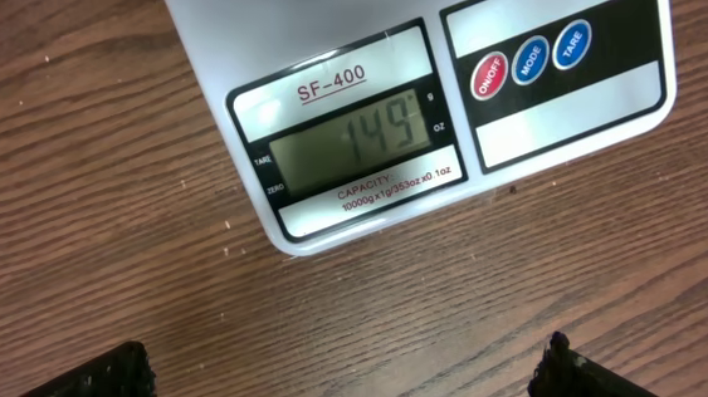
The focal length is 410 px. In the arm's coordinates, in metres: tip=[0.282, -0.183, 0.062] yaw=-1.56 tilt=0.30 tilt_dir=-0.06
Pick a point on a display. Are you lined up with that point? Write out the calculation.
Display: at (357, 133)
Where the gripper would land: (346, 279)
Offset right in the image ≈ 0.003 m
Offset up in the image ≈ 0.056 m
Image right, in the arm's axes = (cos(yaw), sin(yaw)) = (cos(-1.56), sin(-1.56)) = (0.011, -1.000)
Image up, in the arm's axes = (-sin(yaw), cos(yaw)) = (1.000, 0.011)
Move = offset right * image right + offset up * image up = 0.003 * (0.011, -1.000) + 0.056 * (1.000, 0.011) = (0.056, -0.002) m
Target = tip + move = (0.282, -0.183) + (0.056, -0.002) = (0.338, -0.185) m
Length of the move = sqrt(0.056^2 + (-0.002)^2) = 0.056 m
Lined up (within 0.02 m)? 0.056 >= 0.02, so no
